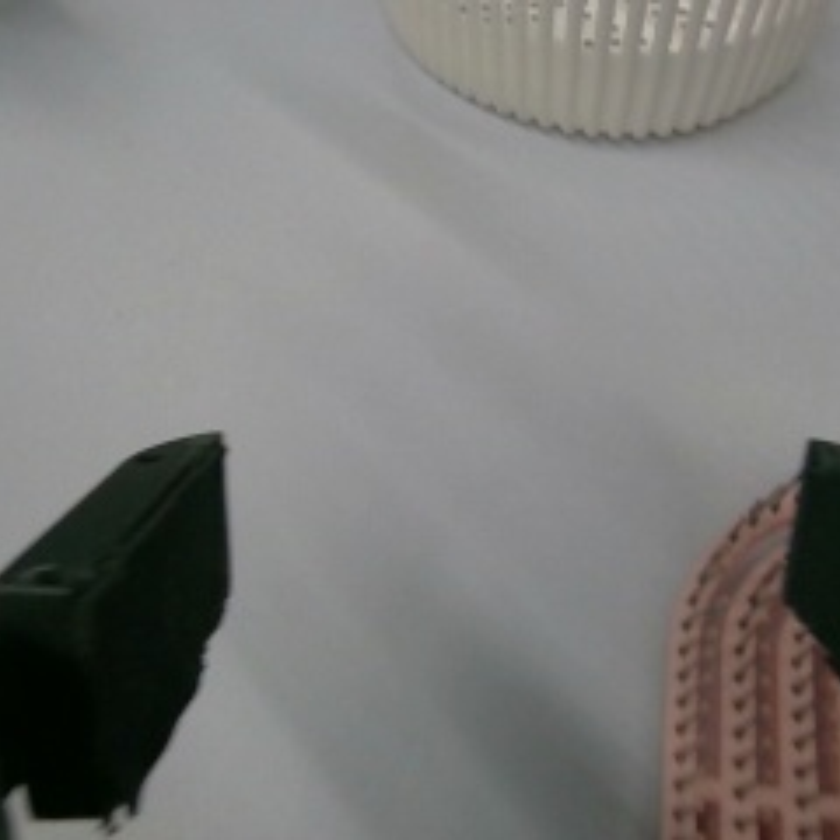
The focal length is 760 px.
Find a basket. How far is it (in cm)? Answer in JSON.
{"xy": [603, 57], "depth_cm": 20.6}
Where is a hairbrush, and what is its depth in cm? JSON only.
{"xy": [747, 701], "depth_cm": 13.7}
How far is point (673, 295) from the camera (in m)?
0.198
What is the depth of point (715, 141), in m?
0.227
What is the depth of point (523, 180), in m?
0.225
